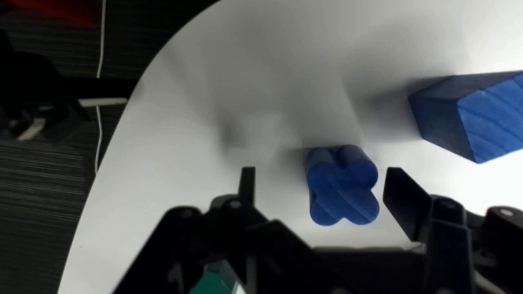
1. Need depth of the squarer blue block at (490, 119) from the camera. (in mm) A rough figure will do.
~125 millimeters.
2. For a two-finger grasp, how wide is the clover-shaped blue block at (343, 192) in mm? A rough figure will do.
~35 millimeters.
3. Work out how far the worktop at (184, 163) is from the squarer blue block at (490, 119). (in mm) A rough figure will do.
~176 millimeters.
